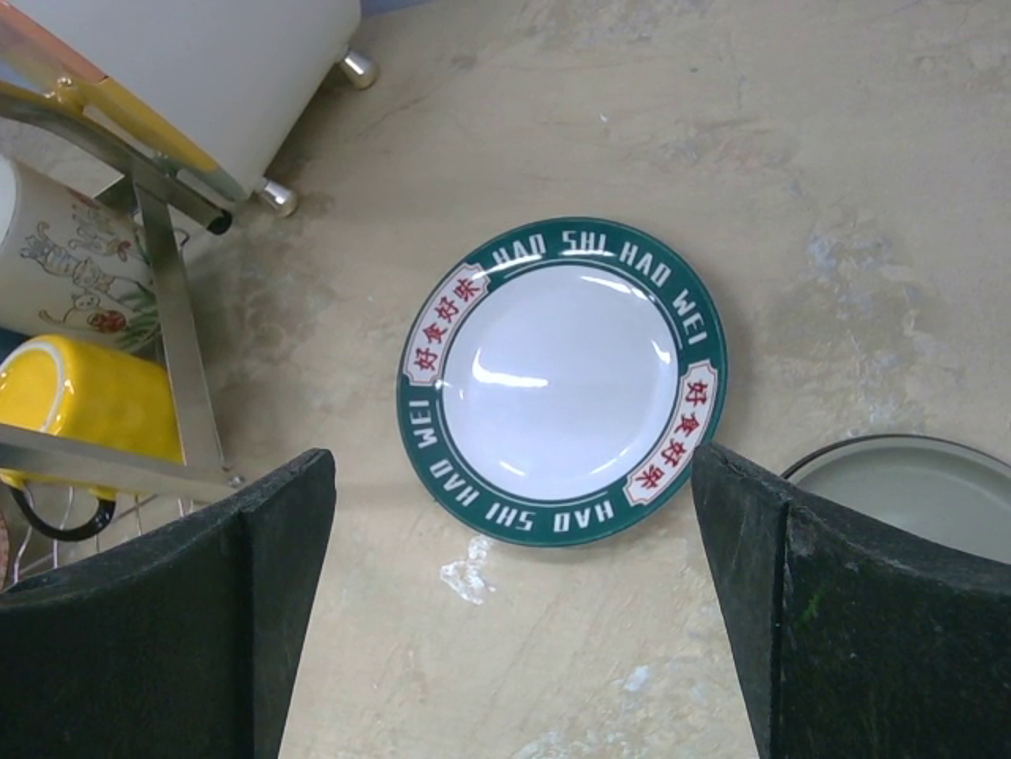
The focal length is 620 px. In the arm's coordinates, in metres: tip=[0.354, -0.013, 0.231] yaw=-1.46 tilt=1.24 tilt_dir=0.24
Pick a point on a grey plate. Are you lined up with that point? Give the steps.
Grey plate: at (942, 490)
Spot straight below the gripper: (654, 533)
Offset right in the image ≈ 0.137 m
Offset up in the image ≈ 0.013 m
Image right, in the arm's axes = (cos(yaw), sin(yaw)) = (cos(-1.46), sin(-1.46)) = (0.111, -0.994)
Image up, in the arm's axes = (-sin(yaw), cos(yaw)) = (0.994, 0.111)
Move = offset right × image right + offset up × image up = 0.137 × (0.111, -0.994) + 0.013 × (0.994, 0.111) = (0.028, -0.135) m
New position = tip + move = (0.354, -0.013) + (0.028, -0.135) = (0.382, -0.148) m
Length of the move = √(0.028² + (-0.135)²) = 0.138 m
Lined up (within 0.02 m)? 0.138 ≥ 0.02, so no
